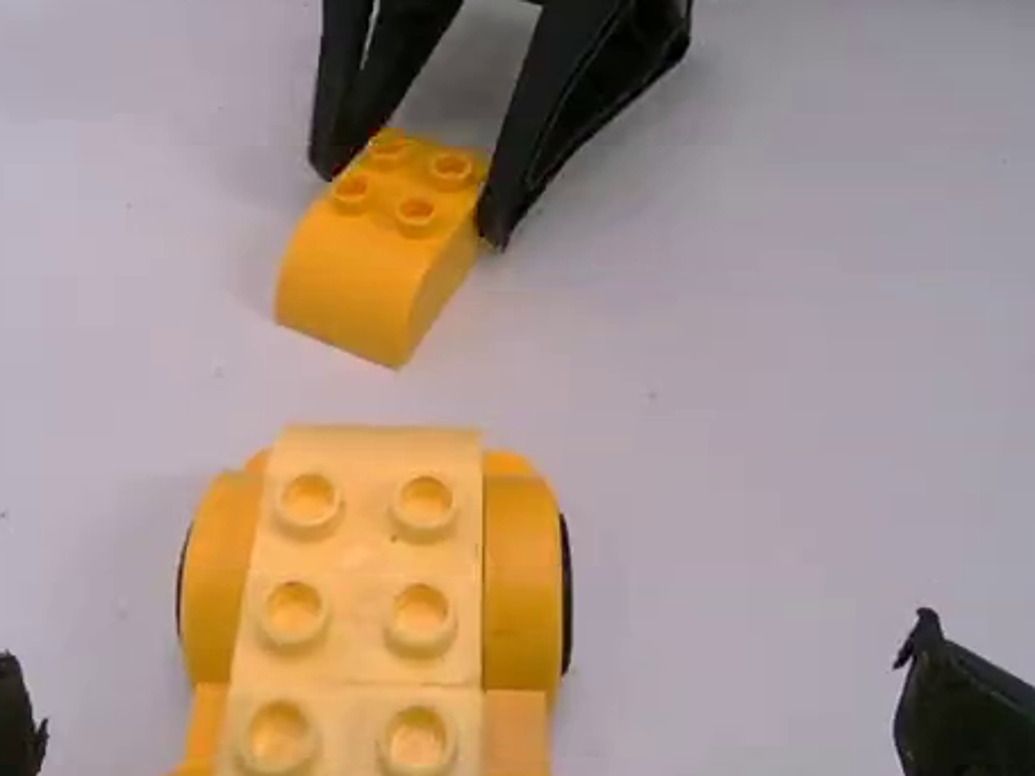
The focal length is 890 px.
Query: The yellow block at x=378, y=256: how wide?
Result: 37 millimeters
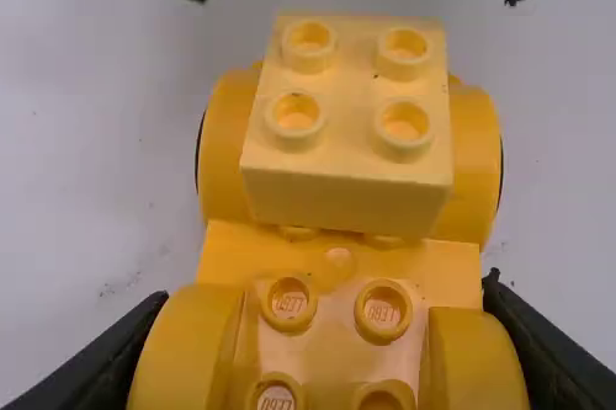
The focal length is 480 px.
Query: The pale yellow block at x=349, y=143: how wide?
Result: 32 millimeters
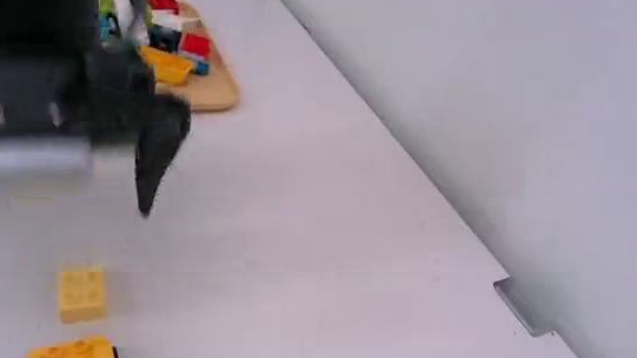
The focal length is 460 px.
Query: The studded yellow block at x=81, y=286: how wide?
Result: 34 millimeters
